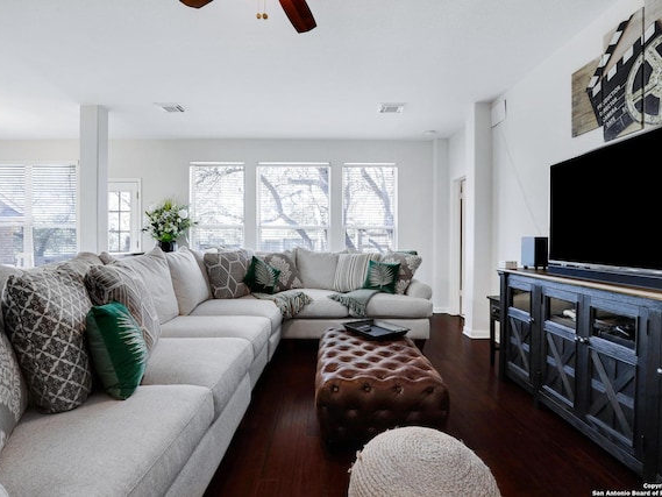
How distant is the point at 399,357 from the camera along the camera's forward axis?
2.07 metres

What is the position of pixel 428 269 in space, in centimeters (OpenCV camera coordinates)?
(149, 32, 549)

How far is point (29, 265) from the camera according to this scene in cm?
539

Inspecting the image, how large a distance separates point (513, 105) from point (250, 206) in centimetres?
366

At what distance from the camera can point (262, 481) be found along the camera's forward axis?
1587 mm

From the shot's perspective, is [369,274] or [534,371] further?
[369,274]

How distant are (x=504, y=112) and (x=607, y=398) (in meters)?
2.93

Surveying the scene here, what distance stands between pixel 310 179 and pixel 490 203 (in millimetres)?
2632

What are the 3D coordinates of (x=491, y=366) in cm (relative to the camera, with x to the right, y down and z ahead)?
(139, 102, 313)

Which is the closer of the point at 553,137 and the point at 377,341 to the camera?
the point at 377,341

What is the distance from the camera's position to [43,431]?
986 mm

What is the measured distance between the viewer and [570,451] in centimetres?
187

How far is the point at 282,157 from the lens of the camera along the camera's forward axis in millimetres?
5423

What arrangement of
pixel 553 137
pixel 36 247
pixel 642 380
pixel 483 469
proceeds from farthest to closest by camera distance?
pixel 36 247 > pixel 553 137 > pixel 642 380 > pixel 483 469

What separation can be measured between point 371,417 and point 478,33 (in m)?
2.74

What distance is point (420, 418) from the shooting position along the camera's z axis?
173 centimetres

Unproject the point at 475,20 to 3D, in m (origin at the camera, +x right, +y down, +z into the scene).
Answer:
(1.00, -1.59, 2.51)

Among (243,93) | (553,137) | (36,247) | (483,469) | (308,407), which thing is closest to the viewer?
(483,469)

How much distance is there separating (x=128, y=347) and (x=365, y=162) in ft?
15.4

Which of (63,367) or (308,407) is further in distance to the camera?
(308,407)

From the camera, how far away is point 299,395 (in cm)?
248

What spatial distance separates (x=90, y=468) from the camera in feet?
2.78

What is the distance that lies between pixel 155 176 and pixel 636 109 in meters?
5.63
